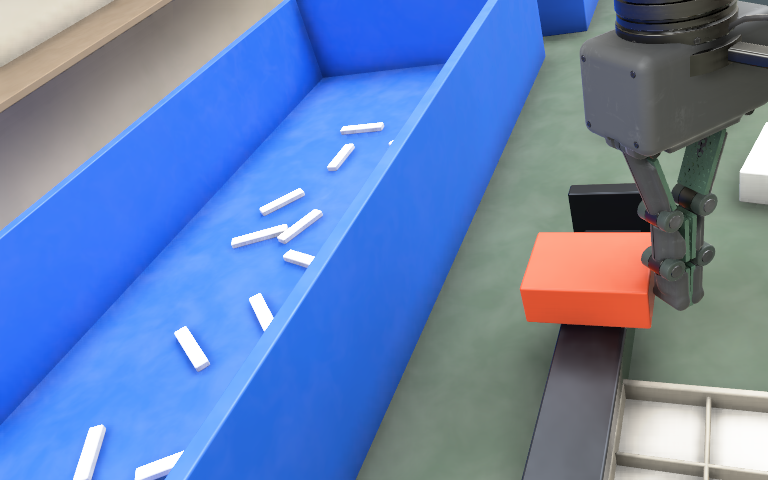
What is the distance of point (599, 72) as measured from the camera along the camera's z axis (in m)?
0.398

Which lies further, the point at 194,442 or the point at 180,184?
the point at 180,184

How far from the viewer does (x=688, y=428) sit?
1.594ft

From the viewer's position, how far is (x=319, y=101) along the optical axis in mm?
1140

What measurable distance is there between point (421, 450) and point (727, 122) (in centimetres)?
31.7

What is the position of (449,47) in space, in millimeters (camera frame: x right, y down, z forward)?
(103, -303, 1102)

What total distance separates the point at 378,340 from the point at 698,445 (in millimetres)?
243

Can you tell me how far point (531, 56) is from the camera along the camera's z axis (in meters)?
0.993

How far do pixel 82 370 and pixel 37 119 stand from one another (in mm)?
697

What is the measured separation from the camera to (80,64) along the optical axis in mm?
1327

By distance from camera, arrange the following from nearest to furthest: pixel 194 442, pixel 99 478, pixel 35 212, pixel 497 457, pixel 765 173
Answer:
pixel 194 442, pixel 497 457, pixel 99 478, pixel 765 173, pixel 35 212

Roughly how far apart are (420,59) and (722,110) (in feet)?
2.558

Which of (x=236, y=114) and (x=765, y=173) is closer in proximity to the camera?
(x=765, y=173)

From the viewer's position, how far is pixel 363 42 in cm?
115.2

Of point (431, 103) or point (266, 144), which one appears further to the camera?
point (266, 144)

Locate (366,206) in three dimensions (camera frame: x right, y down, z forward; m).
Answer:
(-0.014, -0.026, 0.549)

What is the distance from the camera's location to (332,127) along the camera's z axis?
1043 mm

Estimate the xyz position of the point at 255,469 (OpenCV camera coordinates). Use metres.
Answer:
(-0.077, 0.138, 0.422)

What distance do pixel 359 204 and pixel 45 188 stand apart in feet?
3.042

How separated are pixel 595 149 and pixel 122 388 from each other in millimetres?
577

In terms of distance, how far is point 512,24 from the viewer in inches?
35.74

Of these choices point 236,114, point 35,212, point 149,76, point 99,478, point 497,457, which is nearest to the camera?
point 497,457

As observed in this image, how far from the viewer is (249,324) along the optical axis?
0.708 metres
